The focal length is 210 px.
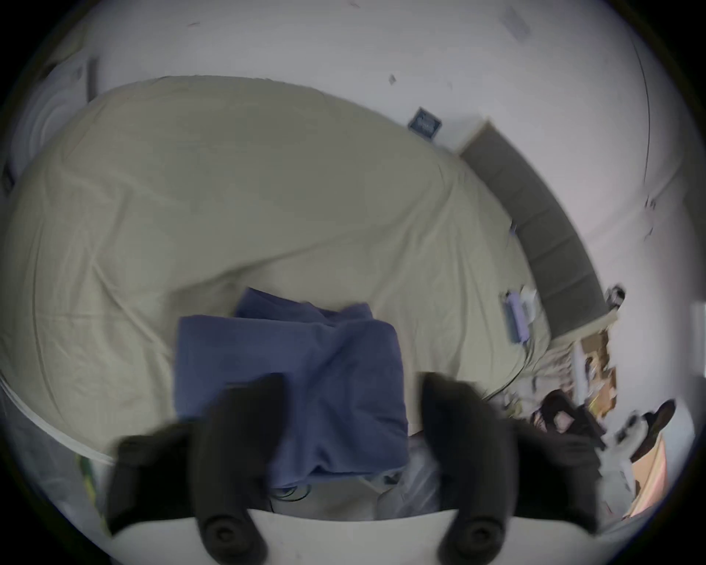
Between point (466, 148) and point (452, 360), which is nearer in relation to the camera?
point (452, 360)

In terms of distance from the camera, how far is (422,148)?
87.6cm

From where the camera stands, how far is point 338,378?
0.17 meters

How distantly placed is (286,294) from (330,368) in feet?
0.36

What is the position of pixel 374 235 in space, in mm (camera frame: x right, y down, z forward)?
(40, -87, 378)

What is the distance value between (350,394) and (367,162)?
1.841ft

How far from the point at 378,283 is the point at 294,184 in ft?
0.74

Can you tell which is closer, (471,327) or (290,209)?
(290,209)

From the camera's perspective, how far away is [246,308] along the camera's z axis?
205 mm

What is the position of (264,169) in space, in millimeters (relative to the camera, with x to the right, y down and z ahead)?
(-158, -201, 315)

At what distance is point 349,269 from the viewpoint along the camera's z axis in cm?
31.2

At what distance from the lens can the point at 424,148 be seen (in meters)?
0.89

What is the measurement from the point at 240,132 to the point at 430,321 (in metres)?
0.55

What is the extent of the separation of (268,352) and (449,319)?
35.5 cm

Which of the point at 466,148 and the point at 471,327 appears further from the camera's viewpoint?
the point at 466,148

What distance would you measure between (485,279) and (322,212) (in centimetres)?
53.4

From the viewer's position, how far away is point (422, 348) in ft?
1.05

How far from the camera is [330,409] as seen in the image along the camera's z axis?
16.0cm

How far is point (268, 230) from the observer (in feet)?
0.88

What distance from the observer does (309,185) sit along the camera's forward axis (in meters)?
0.35

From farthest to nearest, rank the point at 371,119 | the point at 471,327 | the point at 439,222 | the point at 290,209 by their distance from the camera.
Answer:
the point at 371,119 → the point at 439,222 → the point at 471,327 → the point at 290,209

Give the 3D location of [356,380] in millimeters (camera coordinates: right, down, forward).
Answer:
(3, 87, 175)

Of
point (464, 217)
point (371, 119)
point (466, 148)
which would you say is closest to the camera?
point (464, 217)
